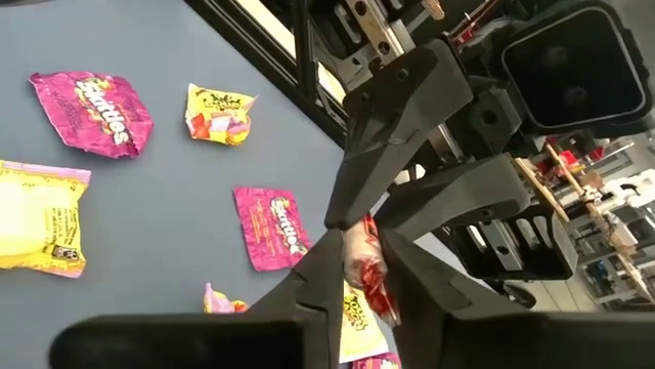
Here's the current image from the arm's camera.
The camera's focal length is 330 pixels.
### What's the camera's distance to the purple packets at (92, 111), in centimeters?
roughly 24.3 centimeters

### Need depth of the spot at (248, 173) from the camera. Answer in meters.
roughly 0.331 meters

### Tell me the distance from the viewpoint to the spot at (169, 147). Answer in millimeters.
roughly 282 millimeters

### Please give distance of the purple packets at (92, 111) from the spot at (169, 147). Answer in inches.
roughly 2.3 inches

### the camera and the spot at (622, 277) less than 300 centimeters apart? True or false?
false

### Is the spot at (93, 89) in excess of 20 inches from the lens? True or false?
false

